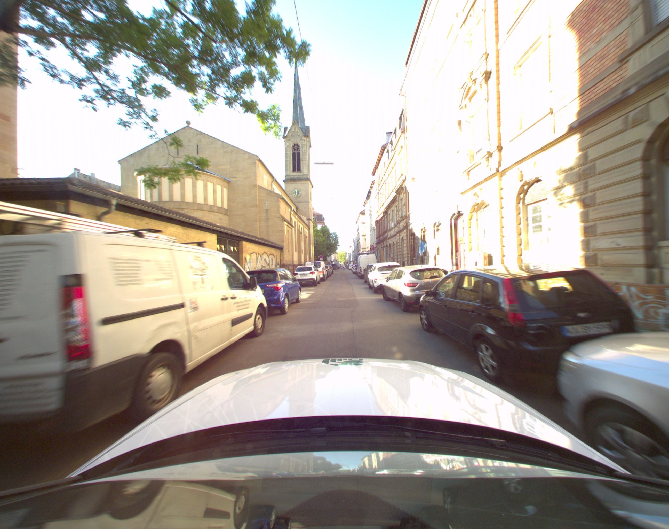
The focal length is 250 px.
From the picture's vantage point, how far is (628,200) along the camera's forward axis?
505 centimetres

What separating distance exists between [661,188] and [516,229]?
11.7 ft

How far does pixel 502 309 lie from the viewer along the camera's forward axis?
9.96ft

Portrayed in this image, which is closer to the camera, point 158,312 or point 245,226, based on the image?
point 158,312

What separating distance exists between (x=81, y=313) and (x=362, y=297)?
10.4 metres

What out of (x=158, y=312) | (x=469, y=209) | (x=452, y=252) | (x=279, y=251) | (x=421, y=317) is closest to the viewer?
(x=158, y=312)

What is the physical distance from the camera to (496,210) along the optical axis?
29.9 feet

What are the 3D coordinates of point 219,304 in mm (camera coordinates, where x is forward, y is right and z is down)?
(3949, -1889, 649)

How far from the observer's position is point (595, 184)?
5.65 meters

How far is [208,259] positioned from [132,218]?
5.99m

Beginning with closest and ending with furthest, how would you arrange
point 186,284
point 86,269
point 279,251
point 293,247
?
point 86,269
point 186,284
point 279,251
point 293,247

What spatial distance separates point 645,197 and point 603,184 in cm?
81

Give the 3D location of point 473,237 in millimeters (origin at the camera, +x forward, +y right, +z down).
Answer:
(11157, 5994, -1119)

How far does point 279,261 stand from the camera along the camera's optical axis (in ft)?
86.1

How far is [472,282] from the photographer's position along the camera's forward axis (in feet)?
12.4

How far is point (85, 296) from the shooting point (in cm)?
203

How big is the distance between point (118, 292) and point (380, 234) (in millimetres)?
36535

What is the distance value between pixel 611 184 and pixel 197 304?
8.26 meters

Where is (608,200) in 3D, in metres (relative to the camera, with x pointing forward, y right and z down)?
(5.41, 5.82, -1.32)

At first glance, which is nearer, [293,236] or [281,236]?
[281,236]

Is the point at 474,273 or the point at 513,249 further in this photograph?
the point at 513,249

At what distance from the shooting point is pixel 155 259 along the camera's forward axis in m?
2.87

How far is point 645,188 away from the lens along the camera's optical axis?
484 cm
